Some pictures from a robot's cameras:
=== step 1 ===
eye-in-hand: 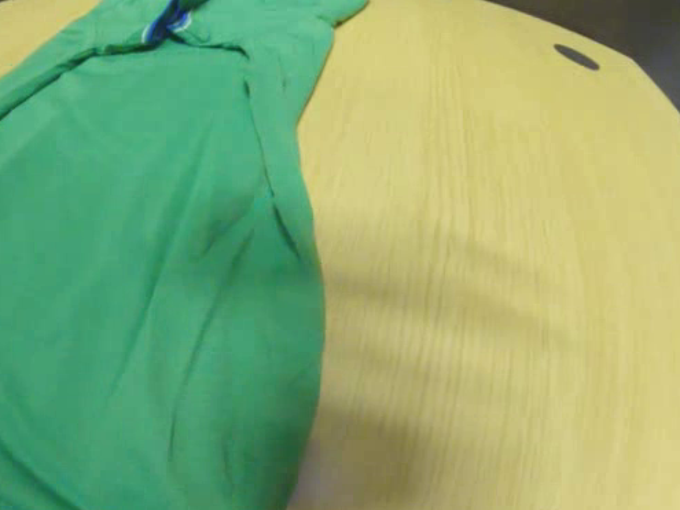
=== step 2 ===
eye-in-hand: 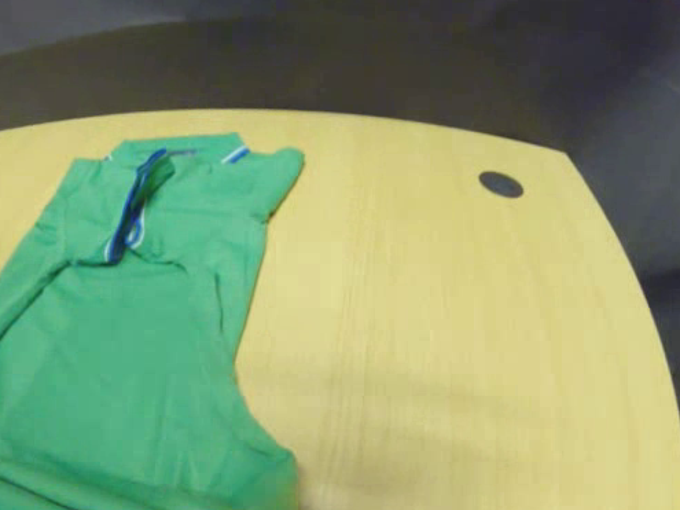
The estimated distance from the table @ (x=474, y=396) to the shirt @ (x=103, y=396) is 25.5 cm.
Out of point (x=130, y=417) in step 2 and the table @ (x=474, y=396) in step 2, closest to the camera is point (x=130, y=417) in step 2.
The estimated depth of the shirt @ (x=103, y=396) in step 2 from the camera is 24.4 cm.
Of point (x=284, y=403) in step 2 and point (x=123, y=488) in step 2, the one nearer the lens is point (x=123, y=488) in step 2.
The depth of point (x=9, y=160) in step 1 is 18.9 cm.
